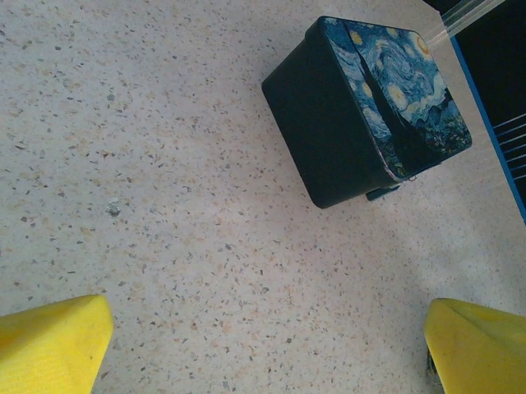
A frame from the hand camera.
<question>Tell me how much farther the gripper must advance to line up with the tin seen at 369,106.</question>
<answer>157 mm from the fingertips.</answer>
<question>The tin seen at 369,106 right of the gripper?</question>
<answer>Yes.</answer>
